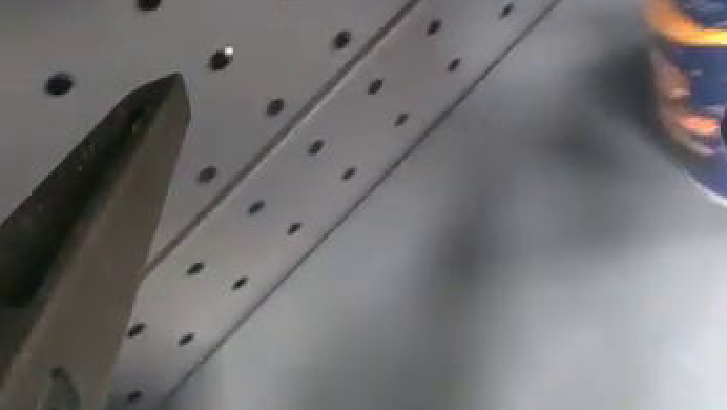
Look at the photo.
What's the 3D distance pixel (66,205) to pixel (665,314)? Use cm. roughly 15.8 cm
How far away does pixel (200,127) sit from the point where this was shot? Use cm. roughly 17.0 cm
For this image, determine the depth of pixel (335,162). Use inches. roughly 8.3 in
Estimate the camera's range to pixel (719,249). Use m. roughly 0.189 m
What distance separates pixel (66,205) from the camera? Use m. roughly 0.097 m
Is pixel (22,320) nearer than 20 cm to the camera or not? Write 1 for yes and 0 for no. 1
